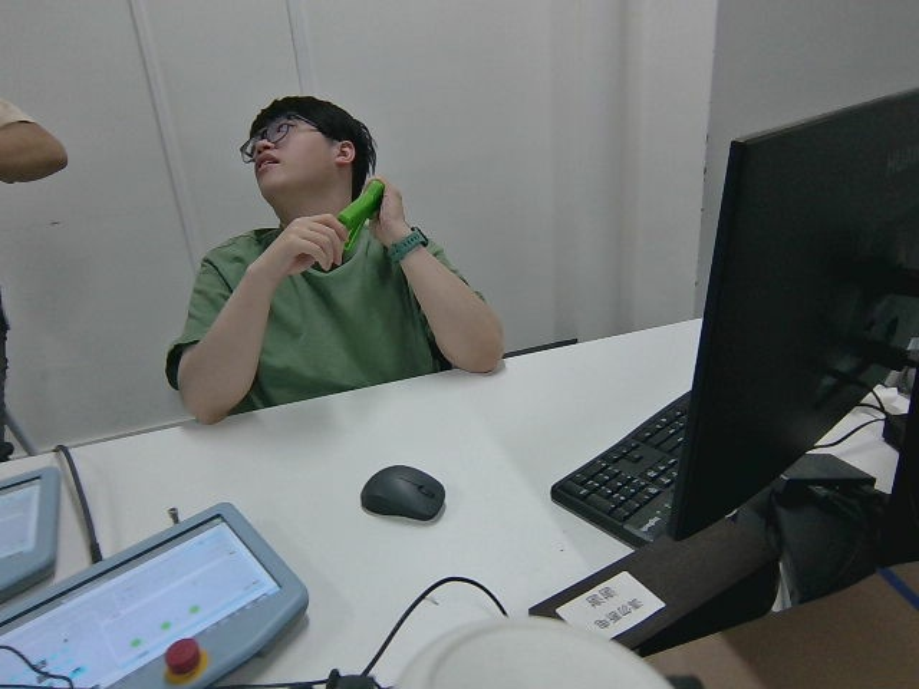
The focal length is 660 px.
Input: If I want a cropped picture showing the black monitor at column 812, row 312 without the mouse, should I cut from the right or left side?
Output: Left
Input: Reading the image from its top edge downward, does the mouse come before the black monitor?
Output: No
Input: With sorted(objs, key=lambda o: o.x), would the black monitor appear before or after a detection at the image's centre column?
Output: After
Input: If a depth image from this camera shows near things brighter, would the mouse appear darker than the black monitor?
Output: Yes
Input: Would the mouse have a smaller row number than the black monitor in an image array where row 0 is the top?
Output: No
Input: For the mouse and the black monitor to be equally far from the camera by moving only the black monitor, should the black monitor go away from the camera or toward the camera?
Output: Away from the camera
